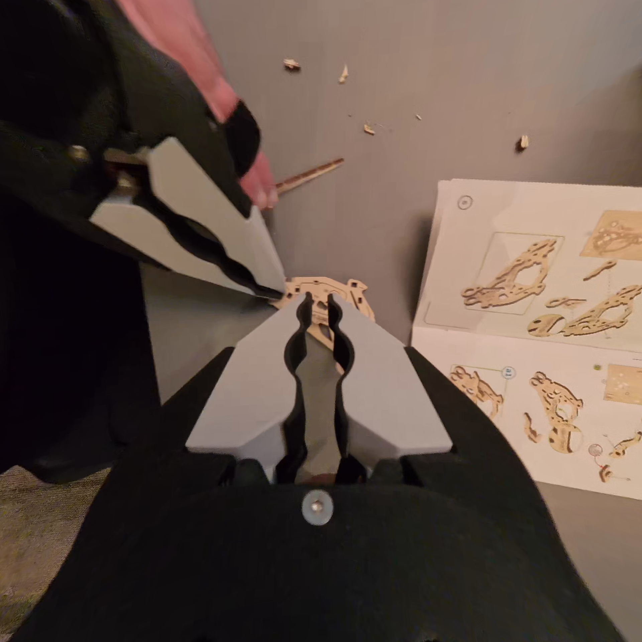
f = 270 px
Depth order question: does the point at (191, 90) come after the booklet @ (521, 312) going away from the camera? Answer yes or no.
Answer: No
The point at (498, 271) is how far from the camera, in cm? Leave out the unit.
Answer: 14.8
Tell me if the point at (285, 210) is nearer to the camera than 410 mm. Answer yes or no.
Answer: Yes
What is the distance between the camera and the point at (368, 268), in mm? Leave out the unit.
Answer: 184
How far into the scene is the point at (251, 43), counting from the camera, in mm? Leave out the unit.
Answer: 192
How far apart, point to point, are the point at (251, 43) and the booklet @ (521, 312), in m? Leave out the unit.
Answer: 0.258
